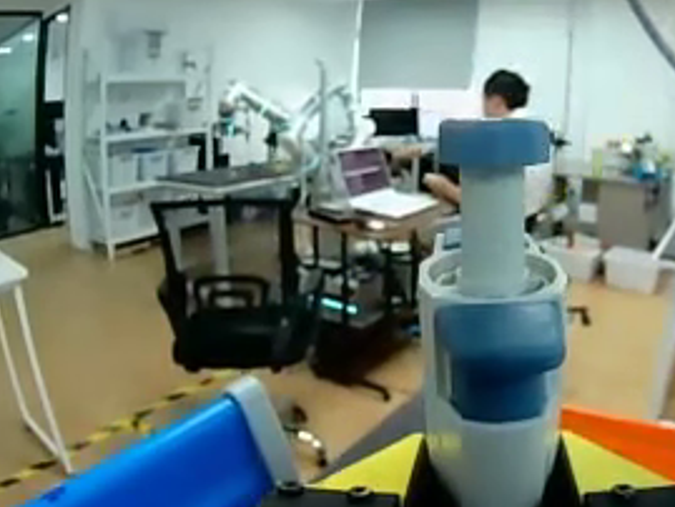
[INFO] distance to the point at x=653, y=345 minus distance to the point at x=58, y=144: -2.9 meters
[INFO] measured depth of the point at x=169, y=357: 2.6 meters
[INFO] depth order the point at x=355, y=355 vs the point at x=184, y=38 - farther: the point at x=184, y=38
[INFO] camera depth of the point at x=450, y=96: 5.7 meters
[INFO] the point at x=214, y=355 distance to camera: 1.6 meters
